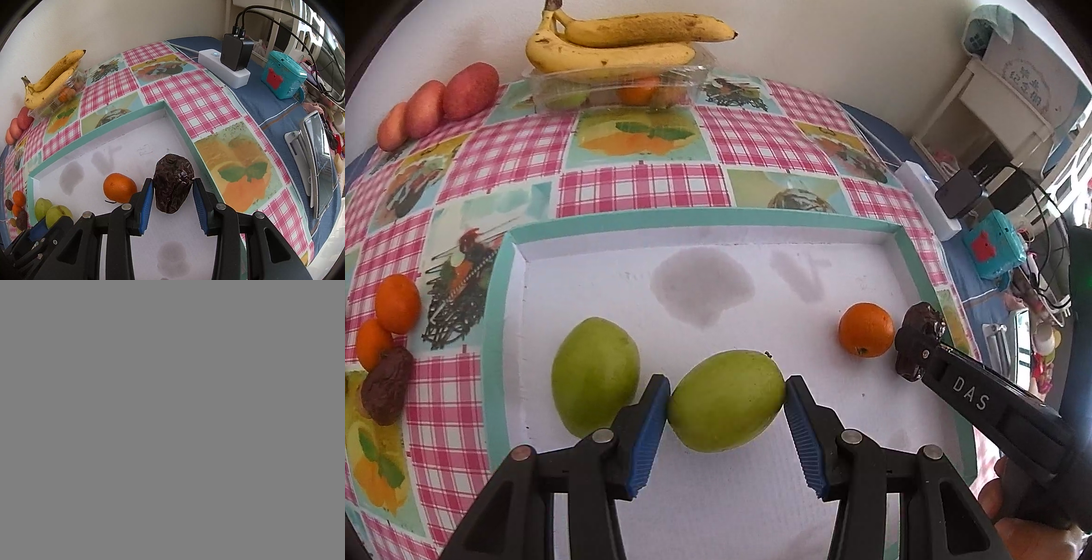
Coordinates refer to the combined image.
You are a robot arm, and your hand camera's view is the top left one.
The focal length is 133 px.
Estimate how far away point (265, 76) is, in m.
0.199
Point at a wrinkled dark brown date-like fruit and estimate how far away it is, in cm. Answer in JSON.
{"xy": [173, 185], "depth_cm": 10.7}
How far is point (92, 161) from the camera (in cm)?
16.3
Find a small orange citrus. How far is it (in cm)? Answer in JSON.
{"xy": [119, 188], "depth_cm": 11.3}
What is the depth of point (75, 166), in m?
0.162
